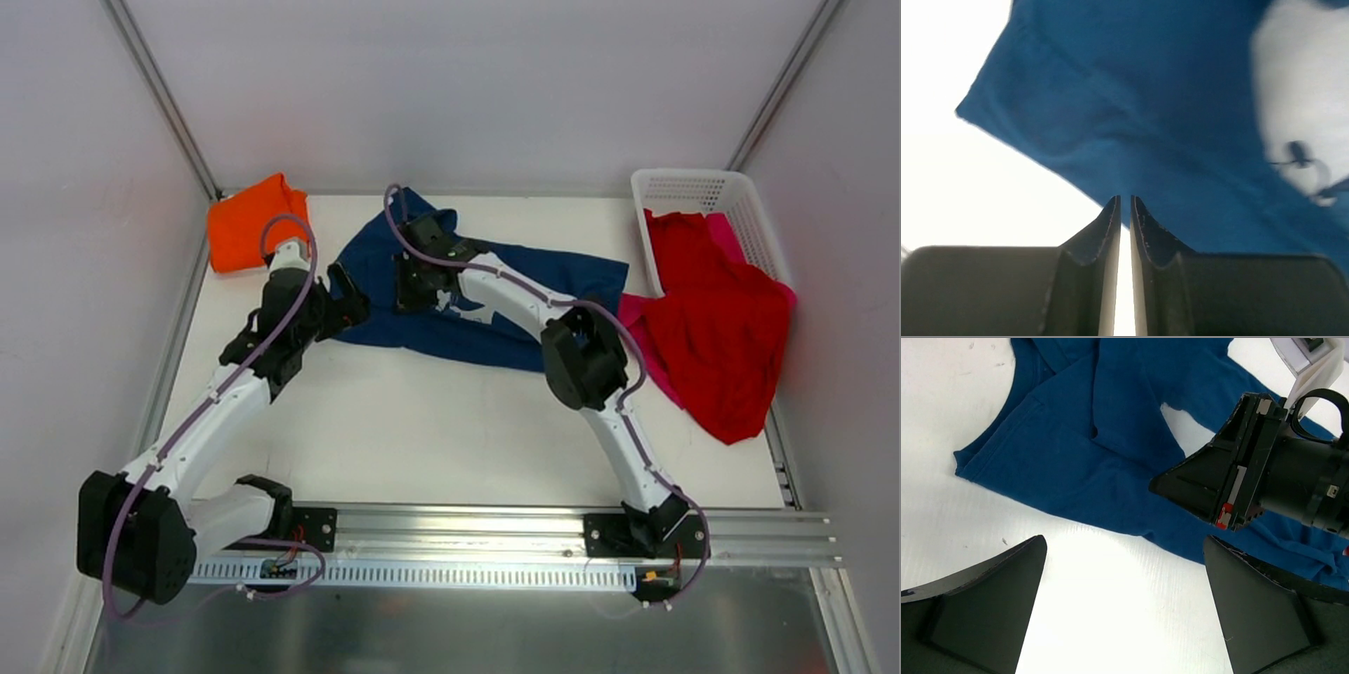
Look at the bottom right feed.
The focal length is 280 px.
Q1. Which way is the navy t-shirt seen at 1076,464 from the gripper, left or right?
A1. Left

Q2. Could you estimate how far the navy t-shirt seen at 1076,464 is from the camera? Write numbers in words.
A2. Twenty-nine centimetres

